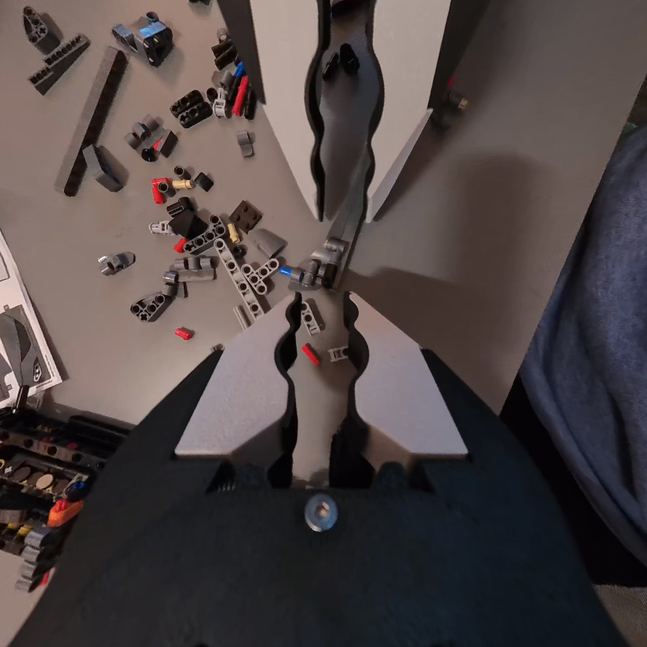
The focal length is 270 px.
The camera is separated from the partly built black model @ column 45, row 465 by 16.5 centimetres.
The z-distance from the camera to the small grey beam @ column 308, row 316 is 18.3 centimetres.
The z-distance from the camera to the light grey connector @ column 338, row 352 is 18.3 centimetres.
The range from the camera to the surface at column 272, row 183 is 18.5 centimetres.
Relative to the camera, the surface at column 524, row 120 sits at a depth of 17.8 centimetres.
The depth of the instruction booklet @ column 24, row 336 is 19.0 centimetres.
